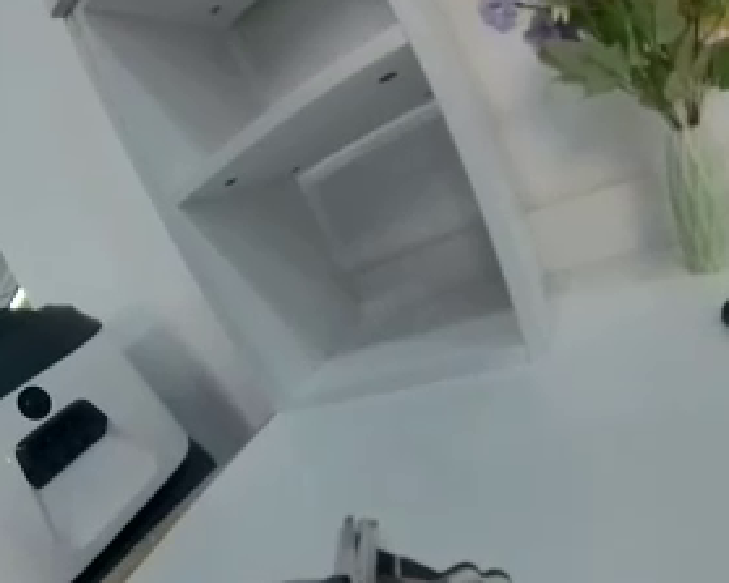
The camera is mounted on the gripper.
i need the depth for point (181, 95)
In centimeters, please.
Along the camera's viewing axis, point (181, 95) is 42.8 centimeters out.
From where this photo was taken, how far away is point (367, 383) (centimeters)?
From the lens, point (367, 383) is about 37.0 centimeters away.
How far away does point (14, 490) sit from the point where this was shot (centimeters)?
Looking through the camera, point (14, 490) is about 41.5 centimeters away.
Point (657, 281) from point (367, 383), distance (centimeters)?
Point (657, 281) and point (367, 383) sit about 29.9 centimeters from each other.
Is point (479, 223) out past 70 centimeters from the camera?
No.
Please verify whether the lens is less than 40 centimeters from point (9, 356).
No.
